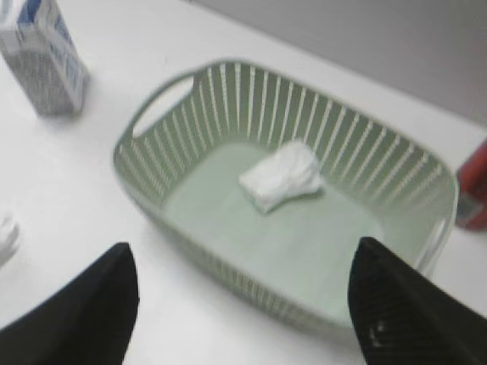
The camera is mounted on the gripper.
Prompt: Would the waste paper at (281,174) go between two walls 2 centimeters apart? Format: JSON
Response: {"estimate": false}

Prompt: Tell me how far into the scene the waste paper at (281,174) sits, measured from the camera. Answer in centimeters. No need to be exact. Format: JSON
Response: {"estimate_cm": 33}

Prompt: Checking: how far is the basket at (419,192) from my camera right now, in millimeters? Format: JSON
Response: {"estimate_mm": 291}

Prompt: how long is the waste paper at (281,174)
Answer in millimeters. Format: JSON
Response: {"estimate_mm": 63}

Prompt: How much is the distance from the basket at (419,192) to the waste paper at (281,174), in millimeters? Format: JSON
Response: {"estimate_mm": 103}

